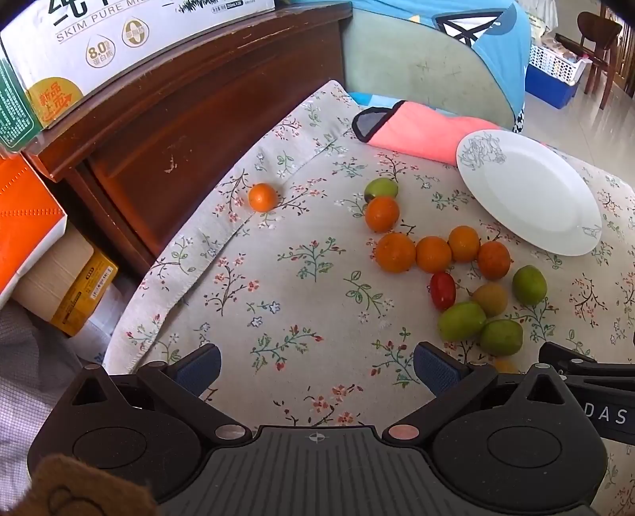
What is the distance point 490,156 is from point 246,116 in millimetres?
297

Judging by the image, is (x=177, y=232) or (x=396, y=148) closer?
(x=177, y=232)

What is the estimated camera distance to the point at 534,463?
0.04 m

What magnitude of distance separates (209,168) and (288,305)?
0.17 metres

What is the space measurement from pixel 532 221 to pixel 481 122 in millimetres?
178

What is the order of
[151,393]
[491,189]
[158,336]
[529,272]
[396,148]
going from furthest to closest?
[396,148] → [491,189] → [158,336] → [529,272] → [151,393]

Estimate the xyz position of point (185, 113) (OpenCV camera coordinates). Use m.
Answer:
(-0.124, -0.151, 0.228)

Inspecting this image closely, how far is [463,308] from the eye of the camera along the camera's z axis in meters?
0.19

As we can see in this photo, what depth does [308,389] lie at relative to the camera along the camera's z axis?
0.20 m

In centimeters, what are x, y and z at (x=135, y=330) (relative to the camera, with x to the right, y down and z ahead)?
(-16.1, 5.0, 22.3)

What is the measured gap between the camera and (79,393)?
6.5 cm

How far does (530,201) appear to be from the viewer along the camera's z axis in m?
0.26

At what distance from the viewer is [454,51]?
0.33 metres

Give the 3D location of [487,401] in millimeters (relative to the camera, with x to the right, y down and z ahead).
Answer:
(55, 41, 79)

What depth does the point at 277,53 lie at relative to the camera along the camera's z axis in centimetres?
28.6

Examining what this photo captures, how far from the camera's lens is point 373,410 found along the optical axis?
0.605 feet

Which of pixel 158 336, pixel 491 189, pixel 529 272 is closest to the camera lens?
pixel 529 272

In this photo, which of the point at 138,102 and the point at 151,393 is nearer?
the point at 151,393

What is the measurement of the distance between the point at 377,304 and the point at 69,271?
36.0 cm

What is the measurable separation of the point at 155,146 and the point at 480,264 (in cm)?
29.8

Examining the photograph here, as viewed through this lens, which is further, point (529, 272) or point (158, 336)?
point (158, 336)

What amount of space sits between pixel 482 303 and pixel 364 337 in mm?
95

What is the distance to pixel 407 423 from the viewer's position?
65 millimetres
